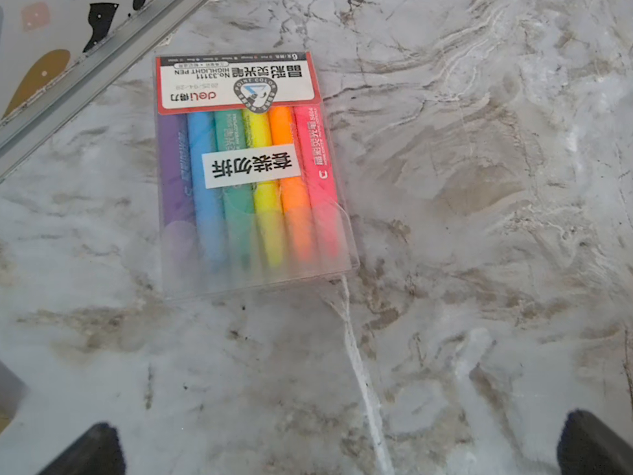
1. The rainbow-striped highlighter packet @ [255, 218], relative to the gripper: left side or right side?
My answer: left.
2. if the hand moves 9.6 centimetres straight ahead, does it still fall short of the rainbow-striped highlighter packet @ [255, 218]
yes
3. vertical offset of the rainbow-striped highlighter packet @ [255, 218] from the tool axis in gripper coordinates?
You'd move 2.2 centimetres down.
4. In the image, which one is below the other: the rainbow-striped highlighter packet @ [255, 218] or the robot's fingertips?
The robot's fingertips appear below the rainbow-striped highlighter packet @ [255, 218] in the image.
